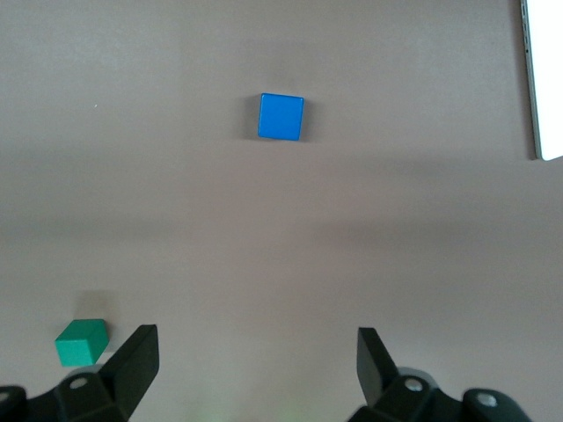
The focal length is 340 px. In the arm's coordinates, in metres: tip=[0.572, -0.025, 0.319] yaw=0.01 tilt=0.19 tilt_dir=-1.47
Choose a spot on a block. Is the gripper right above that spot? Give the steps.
Block: pixel (280, 118)
Where the gripper would land: (268, 184)
Error right in the picture ≈ 0.016 m
Error up in the picture ≈ 0.091 m
Picture right, in the arm's axes = (cos(yaw), sin(yaw)) = (cos(0.01), sin(0.01)) = (1.000, 0.010)
Picture up, in the arm's axes = (-sin(yaw), cos(yaw)) = (-0.010, 1.000)
Move = error right × picture right + error up × picture up = 0.016 × (1.000, 0.010) + 0.091 × (-0.010, 1.000) = (0.015, 0.091) m
New position = tip + move = (0.572, -0.025) + (0.015, 0.091) = (0.587, 0.066) m
Distance to move = √(0.015² + 0.091²) = 0.092 m
Lined up (within 0.02 m)? 0.092 ≥ 0.02, so no
